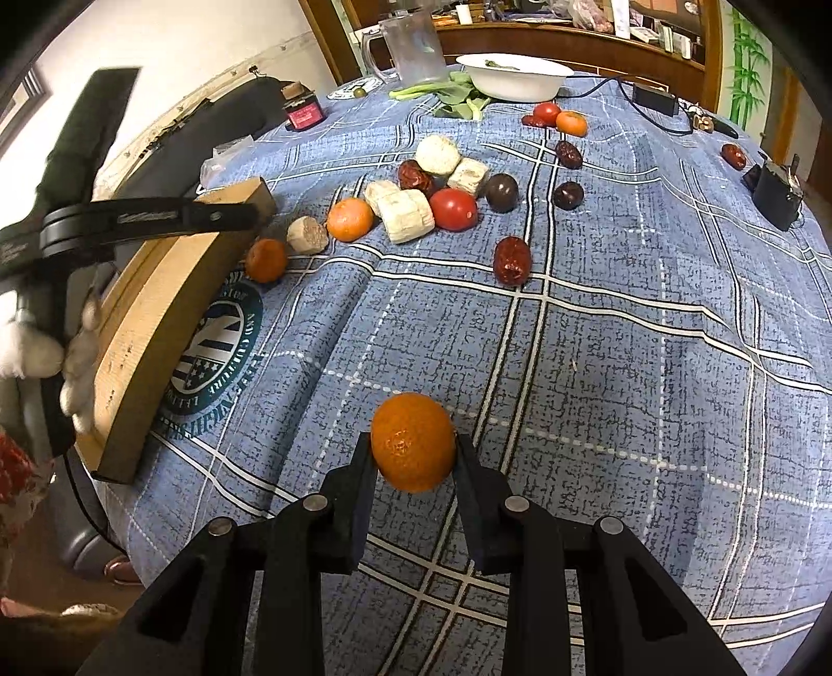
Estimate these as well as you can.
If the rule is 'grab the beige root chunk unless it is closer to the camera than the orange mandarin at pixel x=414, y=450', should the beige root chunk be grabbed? yes
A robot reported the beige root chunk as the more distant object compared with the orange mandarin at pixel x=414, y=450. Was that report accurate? yes
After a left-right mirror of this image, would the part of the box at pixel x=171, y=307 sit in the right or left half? right
